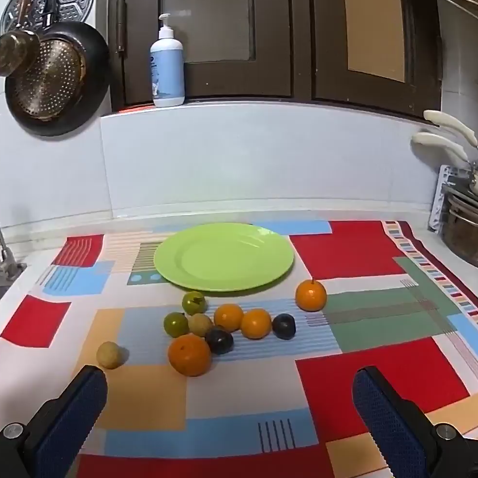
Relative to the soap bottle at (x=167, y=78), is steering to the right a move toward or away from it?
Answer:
away from
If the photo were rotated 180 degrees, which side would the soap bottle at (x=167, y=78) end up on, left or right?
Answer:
right
